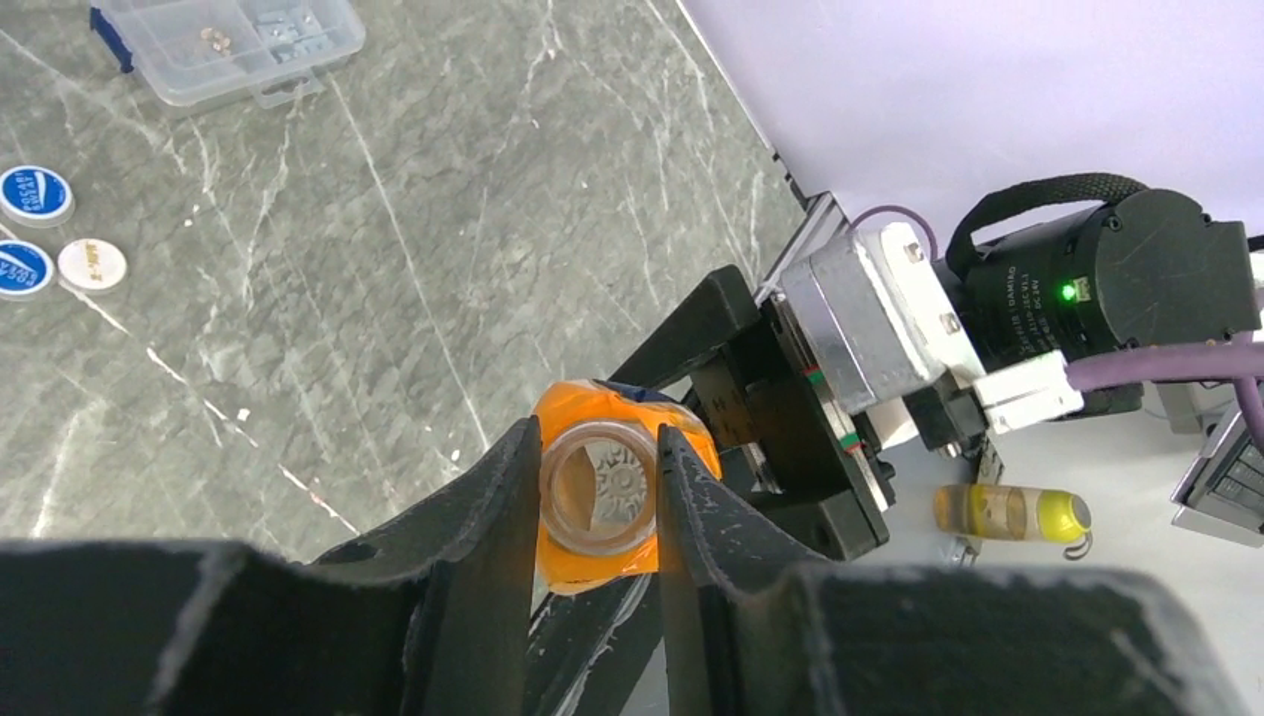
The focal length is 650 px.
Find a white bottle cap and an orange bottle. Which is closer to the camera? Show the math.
White bottle cap: at (38, 200), depth ≈ 33.9 cm
Orange bottle: at (598, 416), depth ≈ 15.6 cm
Comparison: 15.6 < 33.9
Closer to the camera: orange bottle
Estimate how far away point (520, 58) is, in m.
0.559
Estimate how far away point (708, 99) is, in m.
0.709
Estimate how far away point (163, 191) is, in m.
0.386
